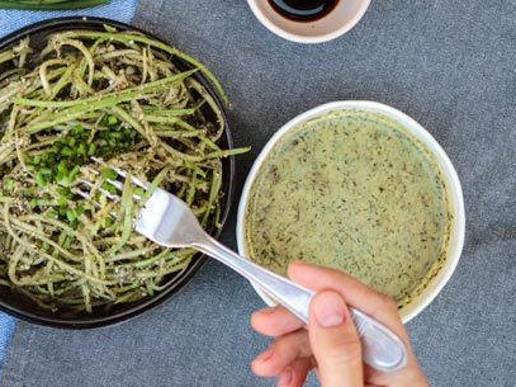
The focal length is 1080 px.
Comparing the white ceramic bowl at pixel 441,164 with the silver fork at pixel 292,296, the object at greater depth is the white ceramic bowl.
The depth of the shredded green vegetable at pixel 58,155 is fifty-six centimetres.
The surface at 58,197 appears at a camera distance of fifty-seven centimetres.
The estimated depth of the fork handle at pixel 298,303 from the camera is fifty-four centimetres.
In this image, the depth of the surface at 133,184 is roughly fifty-six centimetres.
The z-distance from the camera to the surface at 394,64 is sixty-seven centimetres.
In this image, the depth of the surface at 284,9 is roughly sixty-six centimetres.
